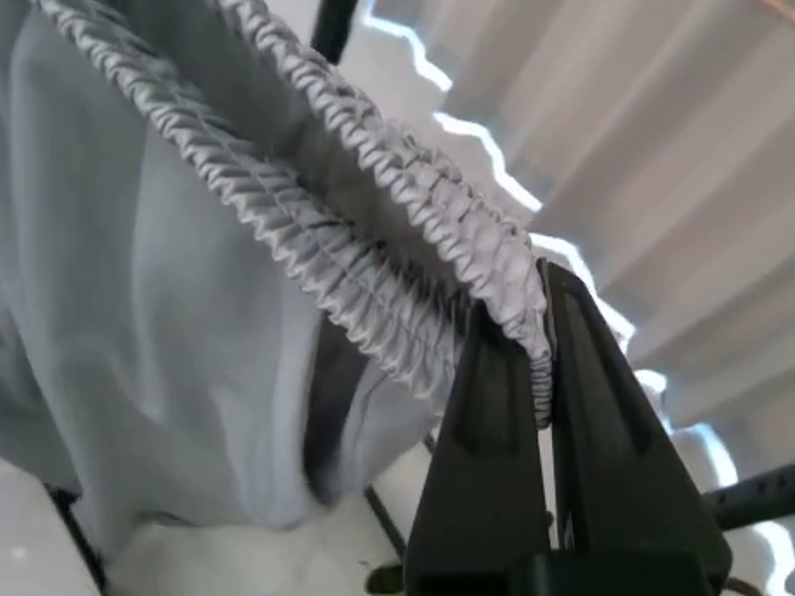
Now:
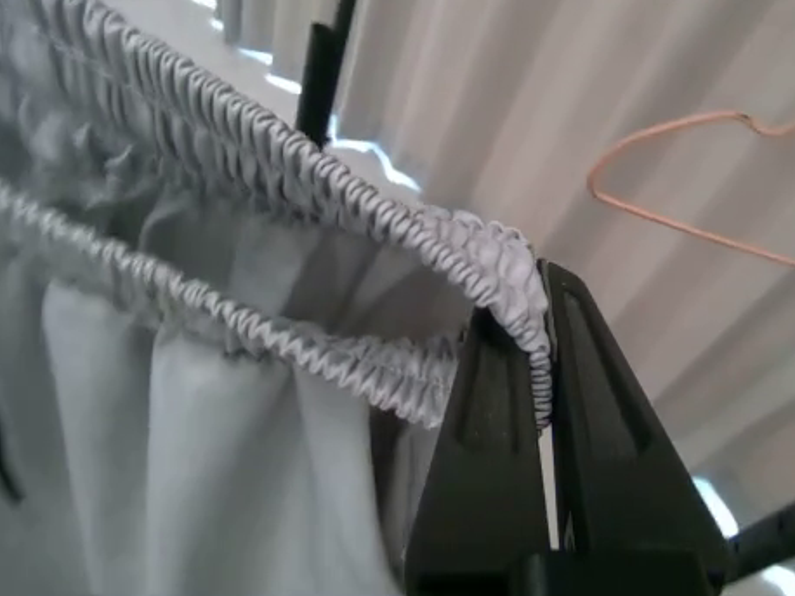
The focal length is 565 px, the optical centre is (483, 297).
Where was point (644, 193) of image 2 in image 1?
[705, 110]
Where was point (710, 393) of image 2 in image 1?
[736, 337]
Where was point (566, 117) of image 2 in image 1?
[631, 12]
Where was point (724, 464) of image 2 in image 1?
[736, 413]
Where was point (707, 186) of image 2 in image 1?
[779, 108]
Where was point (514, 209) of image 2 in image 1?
[555, 114]
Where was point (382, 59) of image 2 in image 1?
out of view
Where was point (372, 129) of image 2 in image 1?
[410, 10]
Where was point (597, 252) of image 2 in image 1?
[639, 172]
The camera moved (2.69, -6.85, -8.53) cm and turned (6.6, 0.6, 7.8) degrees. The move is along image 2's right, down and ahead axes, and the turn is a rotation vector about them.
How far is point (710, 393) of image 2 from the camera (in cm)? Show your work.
In image 1: (736, 337)
Lens distortion: small
With the camera's turn undone = (736, 337) rotated by (-6.6, -0.6, -7.8) degrees = (739, 368)
Shift in x = 739 − 710 = 29 px
Pixels from centre = 739 − 483 = 256 px
Depth = (focal length × move right − pixels from centre × move ahead) / shift = (565 × 2.69 − 256 × (-8.53)) / 29 = (1519.85 − (-2183.68)) / 29 = 3703.53 / 29 = 127.7 cm
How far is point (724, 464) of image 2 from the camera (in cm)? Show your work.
In image 1: (736, 413)
Lens distortion: small
With the camera's turn undone = (736, 413) rotated by (-6.6, -0.6, -7.8) degrees = (754, 445)
Shift in x = 754 − 724 = 30 px
Pixels from centre = 754 − 483 = 271 px
Depth = (focal length × move right − pixels from centre × move ahead) / shift = (565 × 2.69 − 271 × (-8.53)) / 30 = (1519.85 − (-2311.63)) / 30 = 3831.48 / 30 = 127.7 cm
